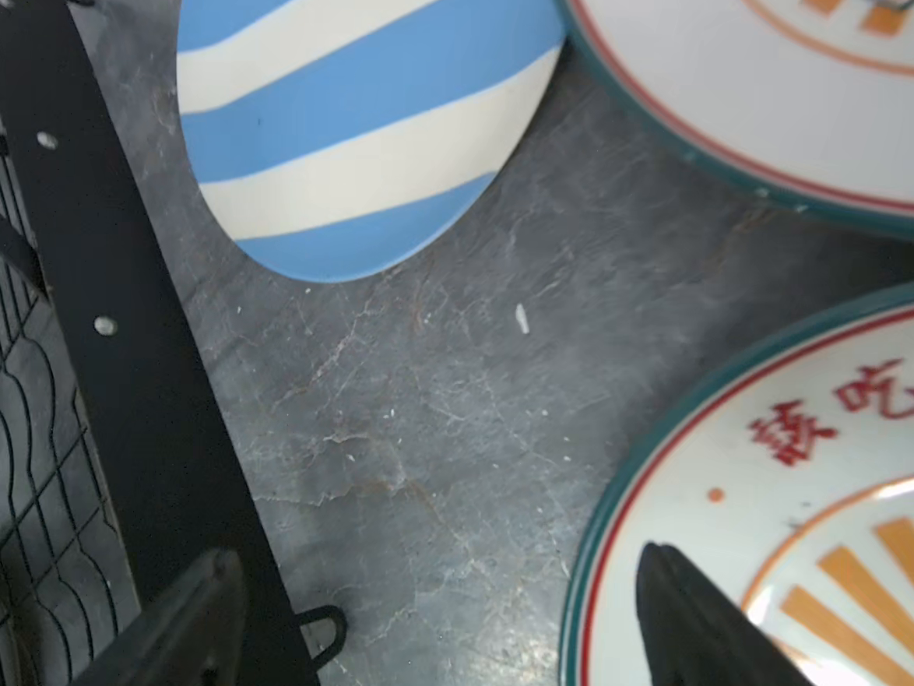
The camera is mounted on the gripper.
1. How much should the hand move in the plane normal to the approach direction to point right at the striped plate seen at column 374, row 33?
3 cm left, 8 cm up
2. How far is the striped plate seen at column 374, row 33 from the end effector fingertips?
17 cm
